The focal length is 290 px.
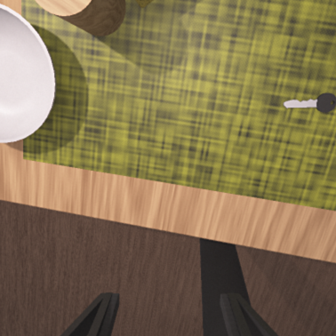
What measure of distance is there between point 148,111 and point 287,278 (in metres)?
1.294

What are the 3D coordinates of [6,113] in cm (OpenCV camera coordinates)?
(-17.9, -6.1, 32.5)

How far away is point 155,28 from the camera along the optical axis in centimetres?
29.5

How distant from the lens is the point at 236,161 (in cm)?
32.2

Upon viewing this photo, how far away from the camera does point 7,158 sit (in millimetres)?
346

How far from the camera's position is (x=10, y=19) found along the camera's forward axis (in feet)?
0.941

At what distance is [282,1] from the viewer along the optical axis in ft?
0.915

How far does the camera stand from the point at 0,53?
1.018 ft

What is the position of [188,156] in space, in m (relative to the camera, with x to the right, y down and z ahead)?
(0.023, -0.013, 0.326)

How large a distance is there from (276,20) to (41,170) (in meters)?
0.300

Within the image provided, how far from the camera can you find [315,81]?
294 mm

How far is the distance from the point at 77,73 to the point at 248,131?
0.193m

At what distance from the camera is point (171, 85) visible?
1.009 feet

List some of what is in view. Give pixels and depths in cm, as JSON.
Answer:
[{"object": "key", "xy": [316, 103], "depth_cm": 29.6}]
